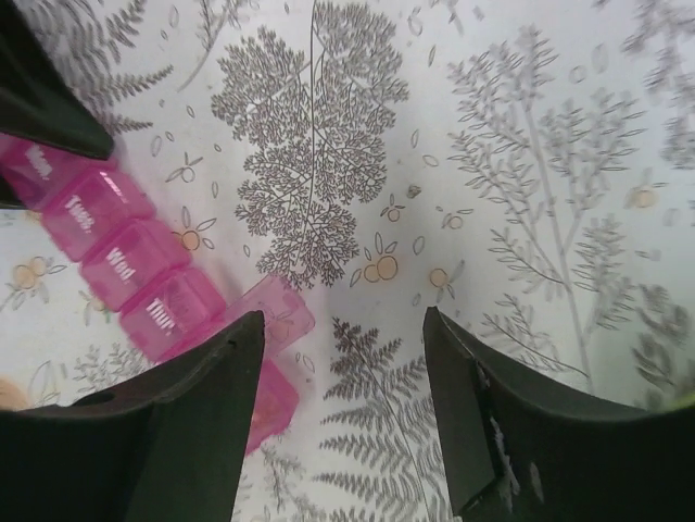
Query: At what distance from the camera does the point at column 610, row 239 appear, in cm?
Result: 19.0 cm
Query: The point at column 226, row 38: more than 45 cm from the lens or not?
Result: no
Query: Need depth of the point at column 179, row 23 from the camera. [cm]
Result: 19.7 cm
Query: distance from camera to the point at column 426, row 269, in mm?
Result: 198 mm
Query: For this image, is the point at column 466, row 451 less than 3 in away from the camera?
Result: no
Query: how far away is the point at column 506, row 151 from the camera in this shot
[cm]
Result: 19.0 cm
